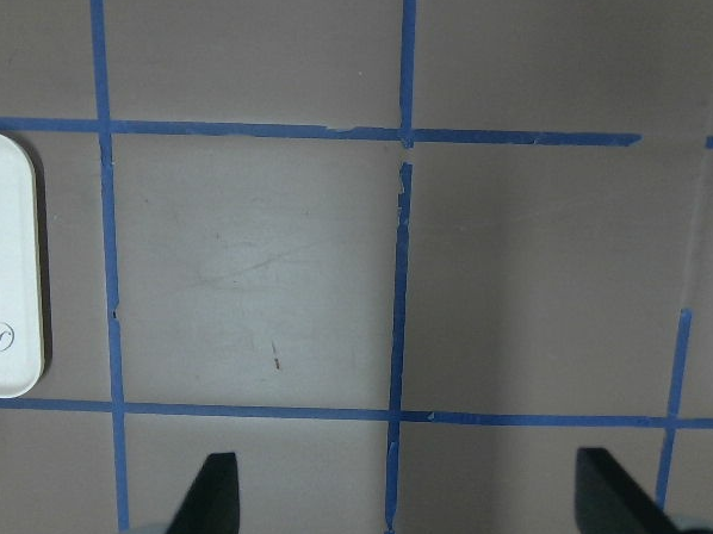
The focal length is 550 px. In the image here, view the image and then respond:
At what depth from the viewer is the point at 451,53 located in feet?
1.40

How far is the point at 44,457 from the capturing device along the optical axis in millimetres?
501

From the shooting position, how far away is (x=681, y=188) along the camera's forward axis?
0.44 metres

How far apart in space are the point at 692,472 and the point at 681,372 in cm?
9.7

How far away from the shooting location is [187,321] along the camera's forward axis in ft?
1.55

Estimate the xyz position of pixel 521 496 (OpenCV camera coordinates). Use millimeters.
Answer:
(149, 208, 499)

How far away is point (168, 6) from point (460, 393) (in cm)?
39.6

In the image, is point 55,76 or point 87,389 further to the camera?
point 87,389

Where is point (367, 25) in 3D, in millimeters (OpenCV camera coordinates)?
(9, -187, 425)

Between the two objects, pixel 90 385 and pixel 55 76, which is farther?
pixel 90 385

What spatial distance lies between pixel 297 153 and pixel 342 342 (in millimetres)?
164

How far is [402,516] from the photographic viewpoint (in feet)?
1.66

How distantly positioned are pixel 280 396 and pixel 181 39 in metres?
0.30

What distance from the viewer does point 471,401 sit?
0.48 metres

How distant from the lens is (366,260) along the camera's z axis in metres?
0.46

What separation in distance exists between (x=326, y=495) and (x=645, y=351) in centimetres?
30.8

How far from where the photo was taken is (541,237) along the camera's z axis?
0.45m

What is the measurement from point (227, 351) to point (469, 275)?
217mm

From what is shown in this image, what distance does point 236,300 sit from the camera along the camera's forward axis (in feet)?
1.54

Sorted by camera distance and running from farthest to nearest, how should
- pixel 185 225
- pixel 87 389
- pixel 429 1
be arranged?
pixel 87 389
pixel 185 225
pixel 429 1

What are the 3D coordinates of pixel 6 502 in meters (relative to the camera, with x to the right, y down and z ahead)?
(-0.322, 0.217, 0.511)

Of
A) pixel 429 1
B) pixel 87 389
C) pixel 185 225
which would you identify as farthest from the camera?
pixel 87 389
